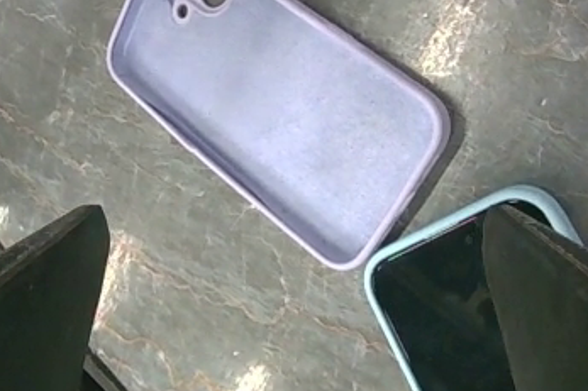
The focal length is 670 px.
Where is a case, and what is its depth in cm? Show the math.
Pixel: (282, 97)
Opposite edges: (219, 173), (322, 18)
Size in the image = sqrt((322 - 219)^2 + (173 - 18)^2) = 186 px
Real size: about 7.8 cm
Depth = focal length * real size / size in the image = 670 * 7.8 / 186 = 28.1 cm
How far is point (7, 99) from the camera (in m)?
0.35
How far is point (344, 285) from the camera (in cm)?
25.8
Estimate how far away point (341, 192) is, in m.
0.26
